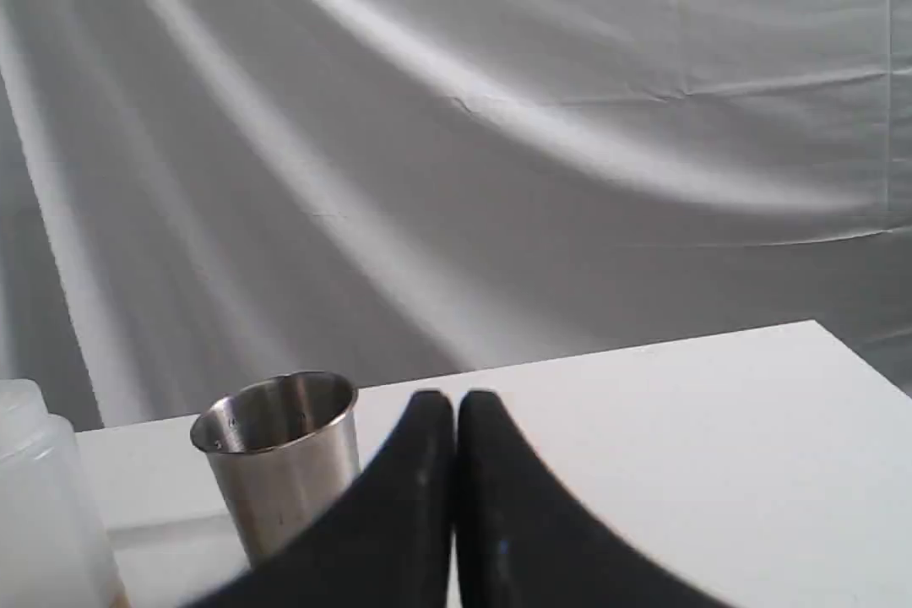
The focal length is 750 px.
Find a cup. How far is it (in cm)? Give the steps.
Pixel: (278, 461)
Edge pixels: (221, 490), (355, 426)
Span in pixels = sqrt((355 - 221)^2 + (490 - 426)^2) = 148 px
Actual span ≈ 7.4 cm
Depth = focal length * actual span / span in pixels = 750 * 7.4 / 148 = 37.5 cm
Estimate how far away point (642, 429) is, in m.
0.563
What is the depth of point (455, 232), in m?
1.068
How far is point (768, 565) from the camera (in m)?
0.415
